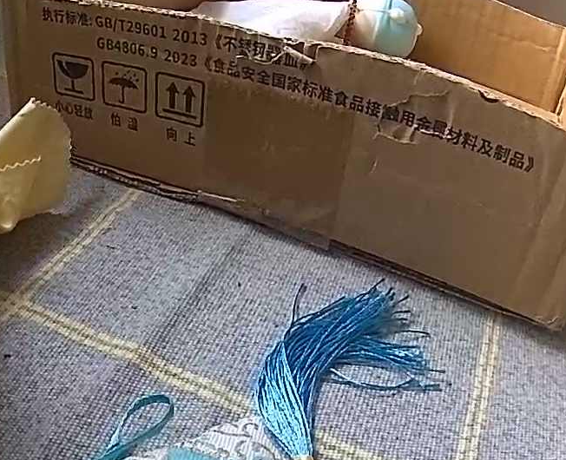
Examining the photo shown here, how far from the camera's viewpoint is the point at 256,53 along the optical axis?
8.61 inches

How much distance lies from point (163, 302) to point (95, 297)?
23 mm

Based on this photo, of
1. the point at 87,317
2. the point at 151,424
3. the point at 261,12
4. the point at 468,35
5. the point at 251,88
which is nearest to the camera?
the point at 151,424

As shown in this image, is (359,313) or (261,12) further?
(261,12)

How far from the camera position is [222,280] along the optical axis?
0.227 meters

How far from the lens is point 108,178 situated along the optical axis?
27.0cm

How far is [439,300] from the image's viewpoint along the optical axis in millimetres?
241

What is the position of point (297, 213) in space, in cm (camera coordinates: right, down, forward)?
(0.5, -0.6, 24.6)

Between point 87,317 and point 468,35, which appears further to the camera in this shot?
point 468,35

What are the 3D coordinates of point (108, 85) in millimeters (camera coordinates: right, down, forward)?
(-66, -59, 246)

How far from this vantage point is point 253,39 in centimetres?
21.7

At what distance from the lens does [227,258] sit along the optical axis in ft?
0.780

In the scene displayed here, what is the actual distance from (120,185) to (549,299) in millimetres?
176

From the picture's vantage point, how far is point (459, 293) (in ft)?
0.790

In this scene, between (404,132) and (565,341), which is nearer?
(404,132)

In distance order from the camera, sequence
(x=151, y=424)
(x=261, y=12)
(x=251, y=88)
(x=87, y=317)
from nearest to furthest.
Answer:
1. (x=151, y=424)
2. (x=87, y=317)
3. (x=251, y=88)
4. (x=261, y=12)

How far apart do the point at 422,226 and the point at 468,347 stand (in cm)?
4.6

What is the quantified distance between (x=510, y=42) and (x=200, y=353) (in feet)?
1.064

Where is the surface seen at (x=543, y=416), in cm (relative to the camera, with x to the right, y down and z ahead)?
(9.2, 5.9, 20.3)

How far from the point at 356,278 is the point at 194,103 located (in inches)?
3.45

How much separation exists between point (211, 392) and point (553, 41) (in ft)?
1.126

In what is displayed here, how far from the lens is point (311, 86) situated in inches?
8.57

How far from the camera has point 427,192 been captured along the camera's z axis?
0.729 ft
